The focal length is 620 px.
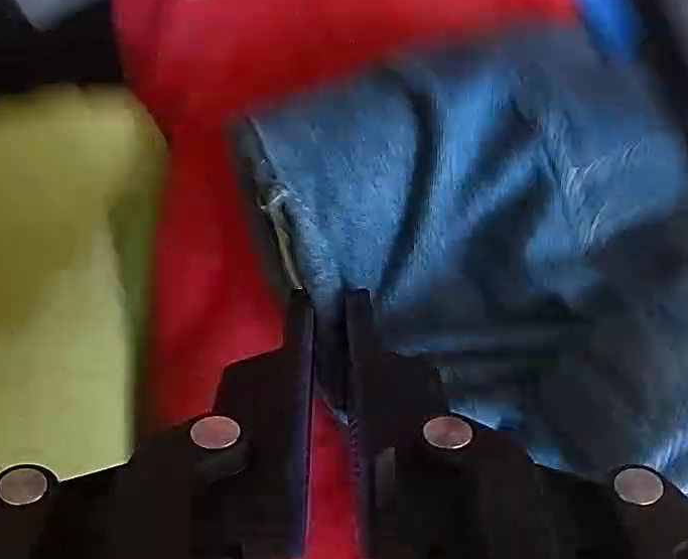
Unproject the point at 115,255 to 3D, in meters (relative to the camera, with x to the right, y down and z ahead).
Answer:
(-0.057, -0.005, 0.149)

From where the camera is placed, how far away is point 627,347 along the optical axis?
113mm

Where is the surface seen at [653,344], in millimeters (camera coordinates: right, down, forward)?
(60, 15, 111)

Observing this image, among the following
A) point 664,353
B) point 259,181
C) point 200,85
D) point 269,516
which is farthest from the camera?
point 200,85

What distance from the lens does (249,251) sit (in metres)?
0.154

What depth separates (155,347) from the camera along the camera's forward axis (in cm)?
15.8

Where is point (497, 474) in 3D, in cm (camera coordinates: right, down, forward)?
(1.9, 2.5, 7.2)

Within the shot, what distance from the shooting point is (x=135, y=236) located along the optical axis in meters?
0.157

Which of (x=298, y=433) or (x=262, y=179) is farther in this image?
(x=262, y=179)

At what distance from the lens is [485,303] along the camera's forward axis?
5.01 inches

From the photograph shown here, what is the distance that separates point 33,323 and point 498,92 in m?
0.118

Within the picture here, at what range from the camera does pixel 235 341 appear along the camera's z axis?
15.1 cm

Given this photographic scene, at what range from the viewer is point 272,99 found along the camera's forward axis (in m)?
0.169

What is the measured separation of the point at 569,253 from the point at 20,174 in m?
0.120

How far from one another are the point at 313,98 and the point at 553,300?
0.070 metres

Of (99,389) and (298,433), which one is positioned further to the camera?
(99,389)

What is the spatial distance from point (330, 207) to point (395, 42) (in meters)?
0.083

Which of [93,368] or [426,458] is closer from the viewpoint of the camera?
[426,458]

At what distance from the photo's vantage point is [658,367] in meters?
0.108

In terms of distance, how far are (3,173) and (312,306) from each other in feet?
0.234

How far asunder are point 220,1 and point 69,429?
0.139 m

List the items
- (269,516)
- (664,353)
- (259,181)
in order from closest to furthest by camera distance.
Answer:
(269,516) → (664,353) → (259,181)

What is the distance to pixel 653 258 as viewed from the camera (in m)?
0.127
